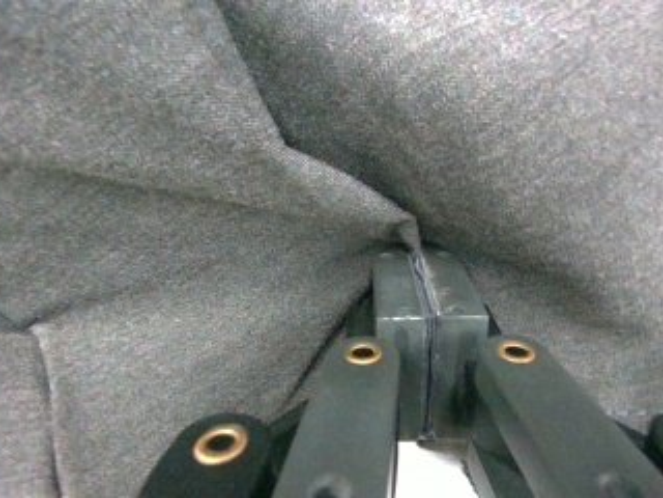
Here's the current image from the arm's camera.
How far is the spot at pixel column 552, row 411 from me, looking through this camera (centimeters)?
approx. 5.9 centimeters
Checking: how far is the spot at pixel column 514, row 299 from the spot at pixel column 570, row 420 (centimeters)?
approx. 5.3 centimeters
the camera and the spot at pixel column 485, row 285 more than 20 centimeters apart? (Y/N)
N
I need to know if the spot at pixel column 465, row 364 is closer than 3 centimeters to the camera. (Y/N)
N
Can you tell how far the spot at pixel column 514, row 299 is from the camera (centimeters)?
approx. 10.7 centimeters
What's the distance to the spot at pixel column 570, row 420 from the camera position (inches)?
approx. 2.2 inches
